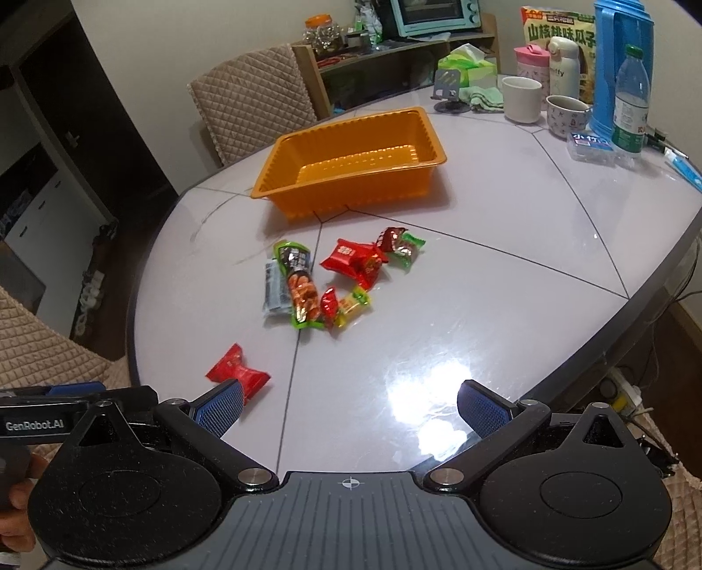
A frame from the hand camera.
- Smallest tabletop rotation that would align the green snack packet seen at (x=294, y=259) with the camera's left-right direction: 78°
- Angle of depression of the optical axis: 48°
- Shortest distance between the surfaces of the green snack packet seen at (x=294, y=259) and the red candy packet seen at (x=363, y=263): 1.3 centimetres
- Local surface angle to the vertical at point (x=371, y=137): 14°
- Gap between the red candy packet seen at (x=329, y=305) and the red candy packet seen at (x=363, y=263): 3.1 centimetres
